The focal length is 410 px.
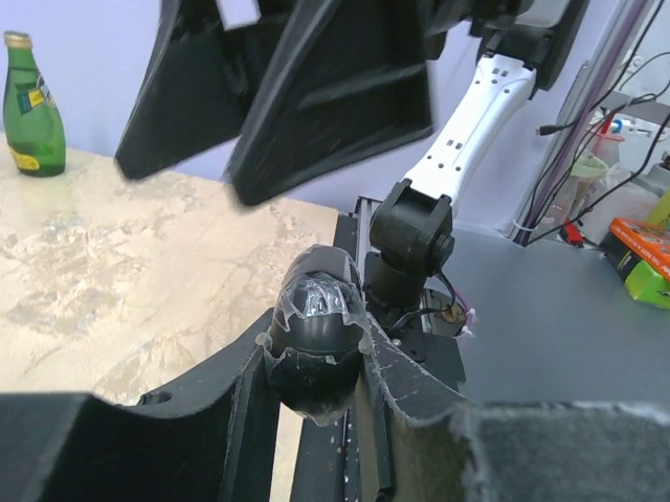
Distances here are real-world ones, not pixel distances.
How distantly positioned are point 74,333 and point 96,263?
112 millimetres

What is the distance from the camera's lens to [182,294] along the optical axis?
456 millimetres

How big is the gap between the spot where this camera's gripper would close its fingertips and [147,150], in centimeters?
10.8

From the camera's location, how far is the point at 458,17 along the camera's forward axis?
0.233m

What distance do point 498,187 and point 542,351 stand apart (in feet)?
1.094

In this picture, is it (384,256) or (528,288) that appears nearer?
(384,256)

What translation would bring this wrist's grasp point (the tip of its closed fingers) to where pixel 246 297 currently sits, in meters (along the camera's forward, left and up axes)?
(0.326, 0.102, -0.026)

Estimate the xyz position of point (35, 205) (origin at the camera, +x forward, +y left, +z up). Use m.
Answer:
(0.535, 0.407, 0.065)

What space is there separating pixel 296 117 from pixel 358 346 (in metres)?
0.071

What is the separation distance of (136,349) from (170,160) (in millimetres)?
260

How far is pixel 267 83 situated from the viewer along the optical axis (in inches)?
4.75

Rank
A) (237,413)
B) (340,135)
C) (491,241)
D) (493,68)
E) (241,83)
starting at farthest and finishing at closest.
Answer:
1. (491,241)
2. (493,68)
3. (241,83)
4. (340,135)
5. (237,413)

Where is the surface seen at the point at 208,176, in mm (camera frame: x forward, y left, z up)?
(741, 242, 142)

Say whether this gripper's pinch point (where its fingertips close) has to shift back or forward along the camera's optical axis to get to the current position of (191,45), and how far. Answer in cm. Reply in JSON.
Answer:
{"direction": "forward", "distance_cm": 3.3}

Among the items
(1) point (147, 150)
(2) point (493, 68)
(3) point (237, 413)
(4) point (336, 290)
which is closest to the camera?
(3) point (237, 413)

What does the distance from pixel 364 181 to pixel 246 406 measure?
0.692 m

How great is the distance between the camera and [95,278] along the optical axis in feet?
1.463

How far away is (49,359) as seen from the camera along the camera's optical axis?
1.152 ft

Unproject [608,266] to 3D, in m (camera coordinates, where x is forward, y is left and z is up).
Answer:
(0.745, -0.492, -0.022)

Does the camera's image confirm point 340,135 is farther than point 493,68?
No

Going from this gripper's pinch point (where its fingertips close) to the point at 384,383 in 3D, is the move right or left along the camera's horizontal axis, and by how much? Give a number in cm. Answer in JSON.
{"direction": "right", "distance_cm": 1.7}

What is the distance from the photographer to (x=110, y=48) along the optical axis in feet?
2.134

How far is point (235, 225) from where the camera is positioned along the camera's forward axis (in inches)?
23.68

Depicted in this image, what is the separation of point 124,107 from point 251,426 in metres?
0.769

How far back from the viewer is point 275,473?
315 mm

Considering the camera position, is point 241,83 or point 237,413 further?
point 241,83

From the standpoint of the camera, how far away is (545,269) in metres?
0.679
